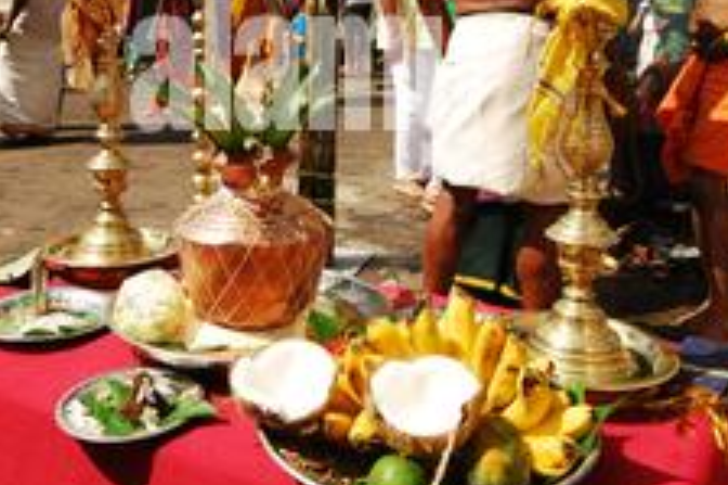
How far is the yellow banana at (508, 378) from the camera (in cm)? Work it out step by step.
Opposite edges: (516, 337), (489, 412)
Actual span ≈ 13.3 cm
Span in pixels = √((516 − 489)² + (412 − 337)²) = 80 px
Focal length ≈ 930 px
Distance from the camera = focal length × actual span / span in pixels = 930 × 13.3 / 80 = 154.6 cm
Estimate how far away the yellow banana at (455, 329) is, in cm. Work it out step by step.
Opposite edges: (458, 290), (454, 356)
Actual span ≈ 11.5 cm
Span in pixels = √((458 − 454)² + (356 − 290)²) = 66 px
Distance from the camera = focal length × actual span / span in pixels = 930 × 11.5 / 66 = 162.0 cm
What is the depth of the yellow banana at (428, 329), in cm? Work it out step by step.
Opposite edges: (422, 309), (429, 355)
Actual span ≈ 8.0 cm
Span in pixels = √((429 − 422)² + (355 − 309)²) = 47 px
Distance from the camera = focal length × actual span / span in pixels = 930 × 8.0 / 47 = 158.3 cm
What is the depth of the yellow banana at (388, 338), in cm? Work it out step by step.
Opposite edges: (365, 335), (411, 335)
Actual span ≈ 7.9 cm
Span in pixels = 411 − 365 = 46 px
Distance from the camera = focal length × actual span / span in pixels = 930 × 7.9 / 46 = 159.7 cm
